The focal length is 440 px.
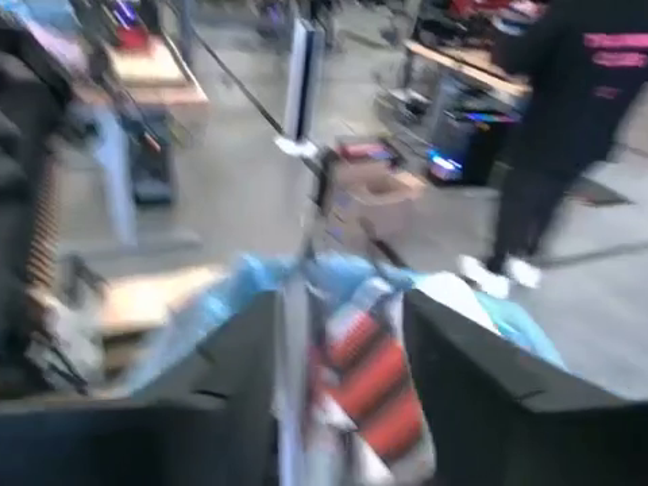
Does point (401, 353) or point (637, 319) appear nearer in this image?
point (401, 353)

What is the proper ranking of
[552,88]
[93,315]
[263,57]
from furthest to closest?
1. [263,57]
2. [552,88]
3. [93,315]

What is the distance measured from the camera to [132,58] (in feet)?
6.95

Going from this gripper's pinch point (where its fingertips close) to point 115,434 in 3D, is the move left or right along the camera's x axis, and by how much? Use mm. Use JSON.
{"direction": "left", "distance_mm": 22}

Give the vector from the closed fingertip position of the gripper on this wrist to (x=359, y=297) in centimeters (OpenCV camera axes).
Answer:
(1.8, 1.8, 17.8)

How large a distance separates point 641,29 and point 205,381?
1867 mm

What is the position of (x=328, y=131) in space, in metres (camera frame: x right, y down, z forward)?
(0.035, -0.915, 3.578)

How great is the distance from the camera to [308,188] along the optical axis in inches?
114.04

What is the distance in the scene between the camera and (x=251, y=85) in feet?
14.10

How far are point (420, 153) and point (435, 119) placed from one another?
300 mm

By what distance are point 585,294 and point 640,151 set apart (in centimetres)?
265.3

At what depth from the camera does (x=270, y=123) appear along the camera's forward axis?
3.73 meters

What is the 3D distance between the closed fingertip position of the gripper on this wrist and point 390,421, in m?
0.14

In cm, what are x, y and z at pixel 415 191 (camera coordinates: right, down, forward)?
(51.1, -29.4, 248.3)

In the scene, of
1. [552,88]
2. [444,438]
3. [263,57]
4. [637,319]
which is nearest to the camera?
[444,438]

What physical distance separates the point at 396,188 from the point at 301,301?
2.30m

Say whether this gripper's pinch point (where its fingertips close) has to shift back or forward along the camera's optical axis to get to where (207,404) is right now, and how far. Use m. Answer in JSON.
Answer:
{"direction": "back", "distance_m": 0.054}

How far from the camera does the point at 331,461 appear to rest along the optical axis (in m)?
0.23

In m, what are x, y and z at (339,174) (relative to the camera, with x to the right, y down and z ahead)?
(0.081, -0.367, 2.349)

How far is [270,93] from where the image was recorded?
4134 mm

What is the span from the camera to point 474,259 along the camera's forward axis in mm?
2460

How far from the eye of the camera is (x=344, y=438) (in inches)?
9.17

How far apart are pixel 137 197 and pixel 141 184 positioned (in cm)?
8.1

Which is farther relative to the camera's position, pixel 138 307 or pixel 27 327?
pixel 138 307

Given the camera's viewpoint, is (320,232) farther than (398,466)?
Yes

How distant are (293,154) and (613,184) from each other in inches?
99.30

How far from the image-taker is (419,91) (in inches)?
148.90
